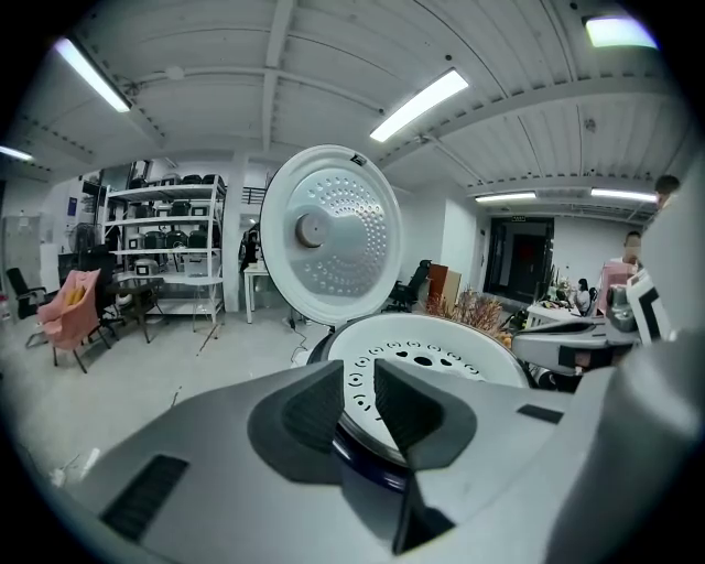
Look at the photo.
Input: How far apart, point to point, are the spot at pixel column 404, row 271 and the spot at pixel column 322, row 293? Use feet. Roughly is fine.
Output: About 12 ft
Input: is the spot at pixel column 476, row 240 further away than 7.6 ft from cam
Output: Yes
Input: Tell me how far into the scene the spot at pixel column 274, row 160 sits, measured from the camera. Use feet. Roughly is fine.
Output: About 7 ft
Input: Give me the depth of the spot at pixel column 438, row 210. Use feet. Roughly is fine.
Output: About 10 ft
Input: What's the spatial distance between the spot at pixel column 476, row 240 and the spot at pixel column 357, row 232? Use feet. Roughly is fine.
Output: About 15 ft
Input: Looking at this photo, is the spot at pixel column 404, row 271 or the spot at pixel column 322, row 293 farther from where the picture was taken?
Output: The spot at pixel column 404, row 271
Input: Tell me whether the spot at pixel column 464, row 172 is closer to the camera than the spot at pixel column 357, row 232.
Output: No
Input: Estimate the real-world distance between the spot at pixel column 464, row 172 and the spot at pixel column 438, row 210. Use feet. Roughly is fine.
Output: About 3 ft
